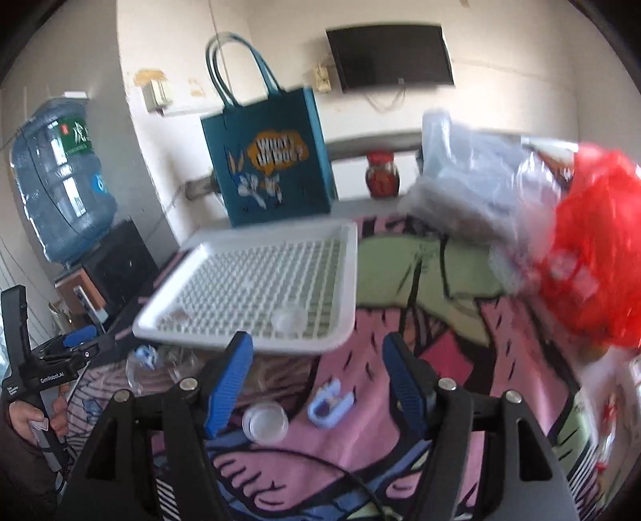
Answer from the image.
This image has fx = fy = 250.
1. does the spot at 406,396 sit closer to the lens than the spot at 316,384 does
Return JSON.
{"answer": true}
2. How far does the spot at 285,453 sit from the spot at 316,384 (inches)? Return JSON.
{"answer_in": 2.9}
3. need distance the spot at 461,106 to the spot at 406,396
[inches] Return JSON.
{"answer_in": 71.3}
